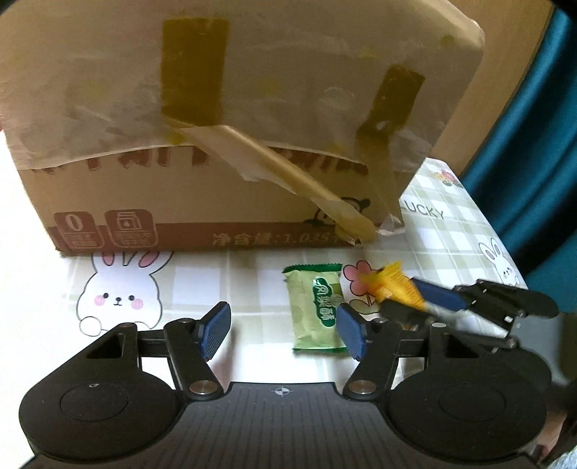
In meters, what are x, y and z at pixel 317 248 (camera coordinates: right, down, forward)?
(0.032, -0.002, 0.271)

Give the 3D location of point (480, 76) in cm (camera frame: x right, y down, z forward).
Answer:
(36.9, -32.9, 33.8)

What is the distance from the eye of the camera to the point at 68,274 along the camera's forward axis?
0.186m

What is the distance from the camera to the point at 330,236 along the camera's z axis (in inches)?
10.01

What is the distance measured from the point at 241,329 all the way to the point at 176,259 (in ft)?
0.276

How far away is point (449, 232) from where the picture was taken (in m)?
0.366

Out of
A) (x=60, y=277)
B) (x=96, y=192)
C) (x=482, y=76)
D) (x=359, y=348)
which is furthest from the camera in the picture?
(x=482, y=76)

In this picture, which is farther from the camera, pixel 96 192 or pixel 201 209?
pixel 201 209

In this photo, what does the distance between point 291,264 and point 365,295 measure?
7.6 centimetres

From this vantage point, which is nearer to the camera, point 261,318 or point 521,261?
point 261,318

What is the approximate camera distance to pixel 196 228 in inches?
7.88

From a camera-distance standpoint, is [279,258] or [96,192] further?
[279,258]

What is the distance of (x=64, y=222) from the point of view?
15.5cm

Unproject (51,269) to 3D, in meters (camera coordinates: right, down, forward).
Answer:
(-0.213, 0.017, 0.182)

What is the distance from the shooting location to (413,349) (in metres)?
0.089

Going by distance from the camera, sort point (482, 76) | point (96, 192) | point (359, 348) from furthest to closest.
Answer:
1. point (482, 76)
2. point (96, 192)
3. point (359, 348)

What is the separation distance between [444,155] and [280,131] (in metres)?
0.513

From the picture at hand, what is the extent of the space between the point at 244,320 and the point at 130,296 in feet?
0.318

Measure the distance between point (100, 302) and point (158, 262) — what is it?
6.4cm

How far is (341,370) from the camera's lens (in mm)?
205

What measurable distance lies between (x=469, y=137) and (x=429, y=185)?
6.53 inches

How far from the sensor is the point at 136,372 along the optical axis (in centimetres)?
6.3

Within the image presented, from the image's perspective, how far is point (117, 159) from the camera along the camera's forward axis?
0.427 feet
